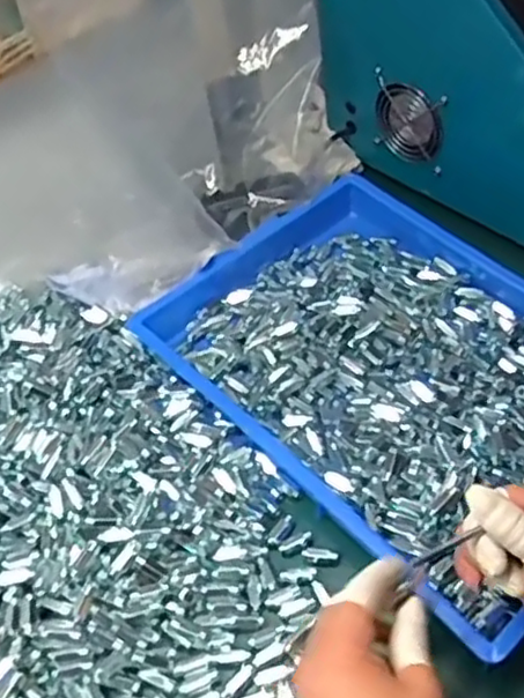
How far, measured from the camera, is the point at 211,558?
1.812ft

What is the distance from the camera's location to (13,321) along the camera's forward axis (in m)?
0.68

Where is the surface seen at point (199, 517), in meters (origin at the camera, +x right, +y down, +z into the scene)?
(-0.047, 0.129, 0.572)

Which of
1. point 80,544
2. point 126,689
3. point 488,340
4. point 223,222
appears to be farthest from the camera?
point 223,222

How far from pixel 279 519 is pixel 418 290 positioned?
0.26 m

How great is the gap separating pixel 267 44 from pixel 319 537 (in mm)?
464

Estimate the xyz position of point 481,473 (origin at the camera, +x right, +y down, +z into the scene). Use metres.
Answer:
(0.170, 0.096, 0.555)

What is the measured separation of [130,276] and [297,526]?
0.30 meters

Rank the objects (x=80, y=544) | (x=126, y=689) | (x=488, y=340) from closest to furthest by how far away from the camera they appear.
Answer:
(x=126, y=689) < (x=80, y=544) < (x=488, y=340)

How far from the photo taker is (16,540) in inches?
22.81

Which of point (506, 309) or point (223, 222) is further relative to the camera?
point (223, 222)

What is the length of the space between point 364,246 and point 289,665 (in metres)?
0.41

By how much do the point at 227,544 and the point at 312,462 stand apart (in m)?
0.09

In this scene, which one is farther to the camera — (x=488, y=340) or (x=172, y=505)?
(x=488, y=340)

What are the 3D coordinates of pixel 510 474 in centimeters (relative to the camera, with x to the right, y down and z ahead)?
(19.3, 9.8, 55.6)

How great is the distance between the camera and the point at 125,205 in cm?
70.2

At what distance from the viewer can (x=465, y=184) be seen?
737 millimetres

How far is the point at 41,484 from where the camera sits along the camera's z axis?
601 mm

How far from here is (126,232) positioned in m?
0.72

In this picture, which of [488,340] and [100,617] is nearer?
[100,617]

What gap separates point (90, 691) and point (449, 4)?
1.983ft

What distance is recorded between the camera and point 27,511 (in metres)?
0.59

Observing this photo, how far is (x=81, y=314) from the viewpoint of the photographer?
71.9 cm
